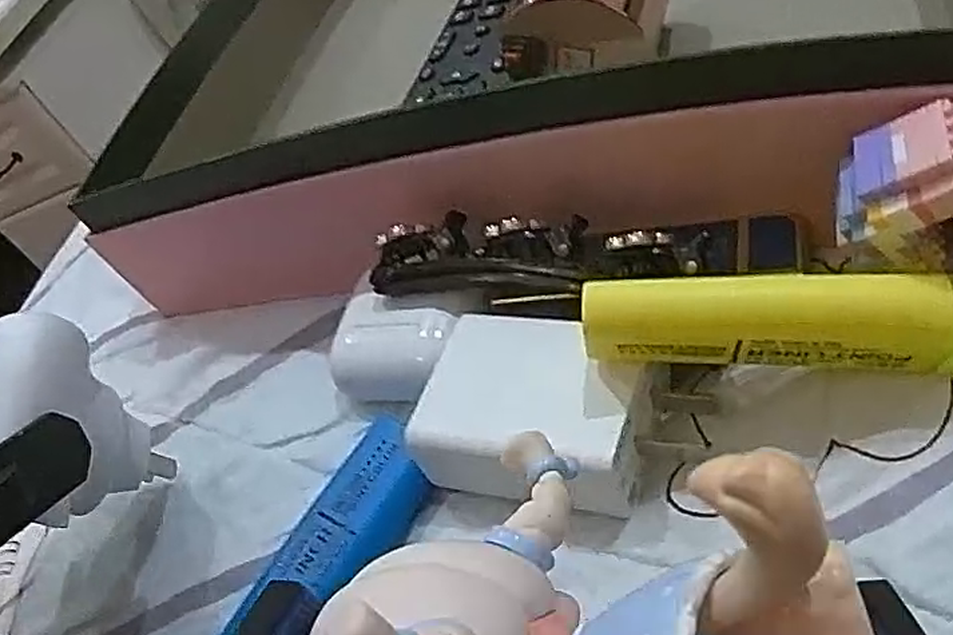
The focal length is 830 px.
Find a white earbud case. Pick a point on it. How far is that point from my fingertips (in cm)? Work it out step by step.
Where the fingertips would meet: at (580, 609), depth ≈ 12.9 cm
White earbud case: at (389, 356), depth ≈ 20.4 cm
Ahead = object depth - fingertip depth = 20.4 - 12.9 = 7.5 cm
Right of the fingertips ≈ -4.7 cm
Down from the fingertips ≈ -4.3 cm
Distance = √(ahead² + right² + down²) = √(7.5² + (-4.7)² + (-4.3)²) = 9.8 cm
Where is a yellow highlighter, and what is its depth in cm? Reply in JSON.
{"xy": [817, 322], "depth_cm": 15.3}
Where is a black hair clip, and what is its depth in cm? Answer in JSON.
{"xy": [536, 249], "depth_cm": 19.0}
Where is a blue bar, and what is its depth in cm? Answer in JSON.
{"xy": [322, 536], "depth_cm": 18.6}
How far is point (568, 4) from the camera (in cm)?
21.4
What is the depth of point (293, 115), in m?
0.32
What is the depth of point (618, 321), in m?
0.16
